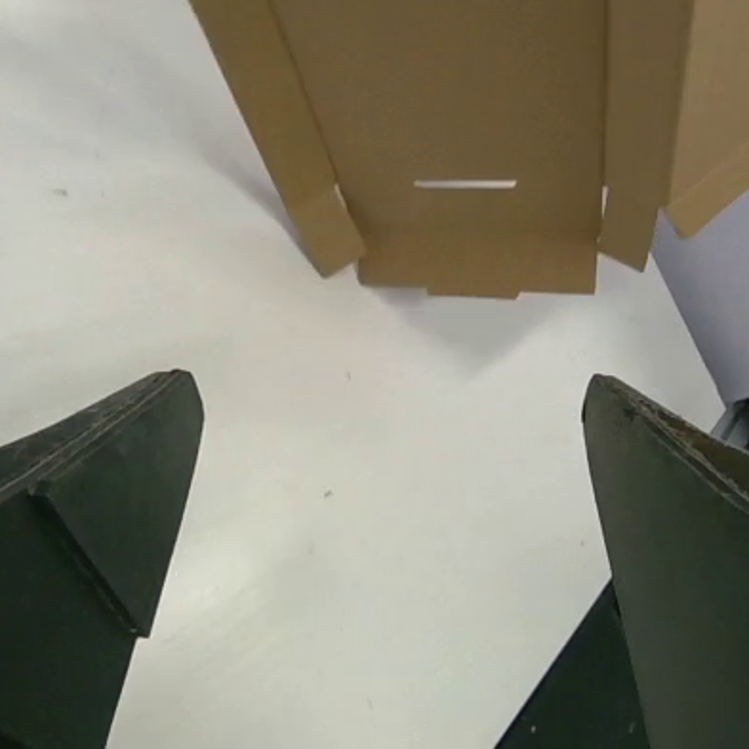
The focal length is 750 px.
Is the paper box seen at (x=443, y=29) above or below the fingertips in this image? above
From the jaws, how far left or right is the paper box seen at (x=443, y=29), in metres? 0.014 m right
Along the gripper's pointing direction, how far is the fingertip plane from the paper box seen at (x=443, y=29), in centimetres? 17.2 cm
